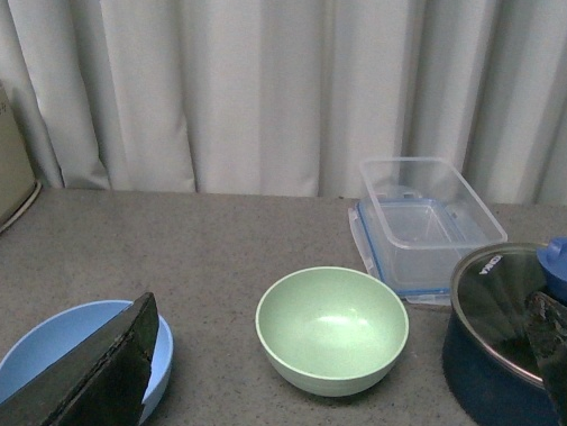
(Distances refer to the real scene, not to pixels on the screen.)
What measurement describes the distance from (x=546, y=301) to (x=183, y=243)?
544 mm

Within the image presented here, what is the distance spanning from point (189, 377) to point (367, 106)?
1.368 feet

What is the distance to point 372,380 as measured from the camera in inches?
14.11

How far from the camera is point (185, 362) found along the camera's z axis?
0.434 meters

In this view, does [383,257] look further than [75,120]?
No

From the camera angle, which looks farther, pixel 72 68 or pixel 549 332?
pixel 72 68

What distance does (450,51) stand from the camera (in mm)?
584

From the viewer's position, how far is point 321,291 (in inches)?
18.09

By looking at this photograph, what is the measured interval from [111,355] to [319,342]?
14.87 inches

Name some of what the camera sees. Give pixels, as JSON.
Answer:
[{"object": "glass-lidded pot", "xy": [521, 379]}, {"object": "clear container", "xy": [430, 216]}]

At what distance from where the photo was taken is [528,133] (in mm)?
623

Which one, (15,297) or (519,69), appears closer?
(15,297)

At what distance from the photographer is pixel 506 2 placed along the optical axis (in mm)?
564

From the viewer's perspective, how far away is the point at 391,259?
1.575 feet

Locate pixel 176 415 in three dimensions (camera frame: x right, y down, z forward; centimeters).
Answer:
(-9.1, 17.3, 38.6)

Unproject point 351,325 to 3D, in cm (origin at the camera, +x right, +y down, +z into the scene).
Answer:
(6.9, 11.3, 44.9)

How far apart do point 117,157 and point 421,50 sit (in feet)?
1.576

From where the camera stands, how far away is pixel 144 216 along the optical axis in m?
0.662
